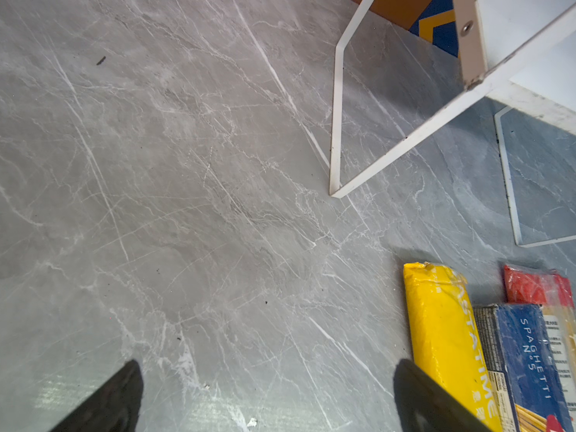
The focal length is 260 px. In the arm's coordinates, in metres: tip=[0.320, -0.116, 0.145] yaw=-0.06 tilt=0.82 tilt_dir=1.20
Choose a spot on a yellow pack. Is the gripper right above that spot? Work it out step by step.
Yellow pack: at (445, 339)
Going straight down, the gripper lands at: (216, 342)
Error right in the picture: about 0.210 m
Error up in the picture: about 0.000 m
Picture right, in the arm's axes = (cos(yaw), sin(yaw)) = (cos(-0.06), sin(-0.06)) = (0.998, -0.060)
Picture up, in the arm's axes = (-sin(yaw), cos(yaw)) = (0.060, 0.998)
Move = error right * picture right + error up * picture up = 0.210 * (0.998, -0.060) + 0.000 * (0.060, 0.998) = (0.210, -0.013) m
Target = tip + move = (0.320, -0.116) + (0.210, -0.013) = (0.530, -0.129) m
Length of the move = sqrt(0.210^2 + (-0.013)^2) = 0.210 m
Lined up (within 0.02 m)? 0.210 >= 0.02, so no
